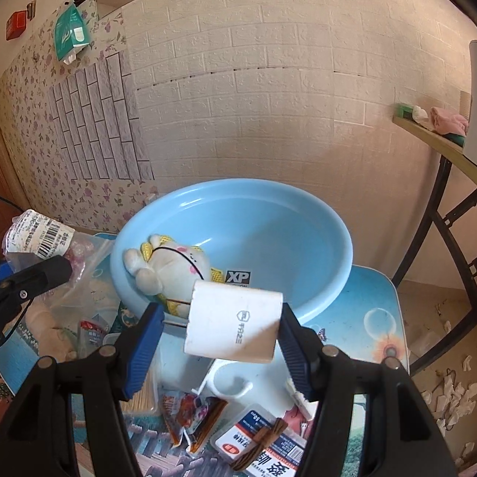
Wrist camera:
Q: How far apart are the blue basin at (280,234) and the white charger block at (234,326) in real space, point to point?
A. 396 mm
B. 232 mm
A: B.
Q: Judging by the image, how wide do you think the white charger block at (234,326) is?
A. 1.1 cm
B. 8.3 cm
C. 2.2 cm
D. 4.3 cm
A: D.
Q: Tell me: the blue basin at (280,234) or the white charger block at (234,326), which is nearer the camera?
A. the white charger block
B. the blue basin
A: A.
